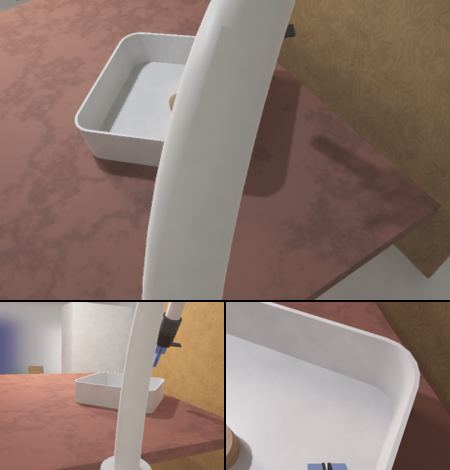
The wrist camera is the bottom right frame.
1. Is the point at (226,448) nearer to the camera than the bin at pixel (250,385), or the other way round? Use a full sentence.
For the bin at pixel (250,385) versus the point at (226,448), closer to the camera is the point at (226,448).
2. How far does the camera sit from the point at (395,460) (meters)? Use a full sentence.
From the viewpoint of this photo, the point at (395,460) is 0.259 metres away.
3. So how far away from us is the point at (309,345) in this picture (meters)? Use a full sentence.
In this image, the depth of the point at (309,345) is roughly 0.279 metres.
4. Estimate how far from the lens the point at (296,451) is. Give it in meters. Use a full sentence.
In this image, the depth of the point at (296,451) is roughly 0.255 metres.
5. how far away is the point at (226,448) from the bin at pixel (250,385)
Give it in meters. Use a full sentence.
The distance separating the bin at pixel (250,385) and the point at (226,448) is roughly 0.084 metres.
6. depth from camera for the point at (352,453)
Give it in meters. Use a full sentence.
The camera sees the point at (352,453) at a depth of 0.257 metres.
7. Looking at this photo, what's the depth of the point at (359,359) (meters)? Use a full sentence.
Looking through the camera, the point at (359,359) is about 0.267 metres away.
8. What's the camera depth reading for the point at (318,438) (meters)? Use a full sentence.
The camera is separated from the point at (318,438) by 0.263 metres.
